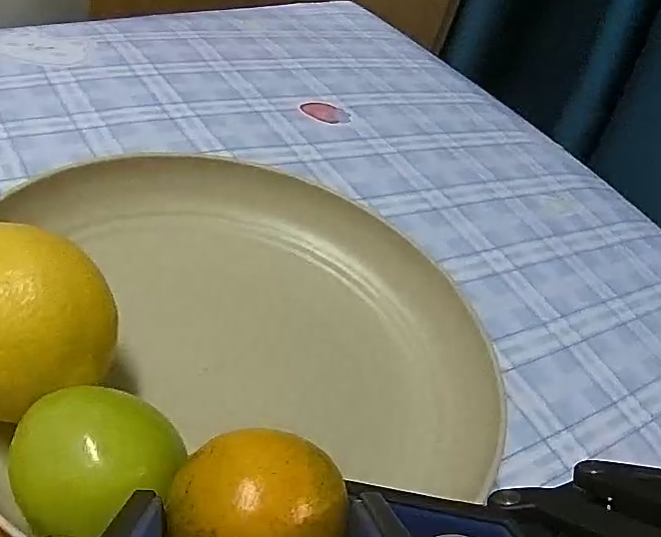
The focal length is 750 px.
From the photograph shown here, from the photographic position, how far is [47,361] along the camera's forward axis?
0.184 meters

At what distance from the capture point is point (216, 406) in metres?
0.236

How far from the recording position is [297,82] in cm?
45.4

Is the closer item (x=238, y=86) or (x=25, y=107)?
(x=25, y=107)

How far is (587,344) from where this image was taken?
13.03 inches

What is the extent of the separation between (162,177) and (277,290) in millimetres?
65

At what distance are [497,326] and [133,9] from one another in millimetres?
449

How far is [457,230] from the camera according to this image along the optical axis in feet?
1.215

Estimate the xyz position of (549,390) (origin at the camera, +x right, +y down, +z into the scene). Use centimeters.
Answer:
(9.1, 4.9, 29.8)

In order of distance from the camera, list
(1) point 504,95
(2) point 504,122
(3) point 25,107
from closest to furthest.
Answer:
1. (3) point 25,107
2. (2) point 504,122
3. (1) point 504,95

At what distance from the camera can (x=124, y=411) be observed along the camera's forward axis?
173 millimetres

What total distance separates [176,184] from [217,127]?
0.312ft

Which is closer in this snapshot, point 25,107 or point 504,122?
point 25,107

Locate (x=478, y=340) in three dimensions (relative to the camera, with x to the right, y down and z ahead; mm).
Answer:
(53, 25, 264)

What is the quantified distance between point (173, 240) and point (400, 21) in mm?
437

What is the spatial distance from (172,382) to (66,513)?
83 mm

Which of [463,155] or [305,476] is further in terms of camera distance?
[463,155]

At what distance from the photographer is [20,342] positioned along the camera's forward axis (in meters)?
0.181

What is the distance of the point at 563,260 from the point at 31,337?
28.5 cm

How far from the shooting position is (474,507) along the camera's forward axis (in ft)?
0.510

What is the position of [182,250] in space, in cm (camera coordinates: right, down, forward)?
(-5.6, -0.7, 28.2)

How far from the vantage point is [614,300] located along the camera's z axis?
1.208 feet

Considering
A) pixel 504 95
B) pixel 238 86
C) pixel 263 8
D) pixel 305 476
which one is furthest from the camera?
pixel 504 95
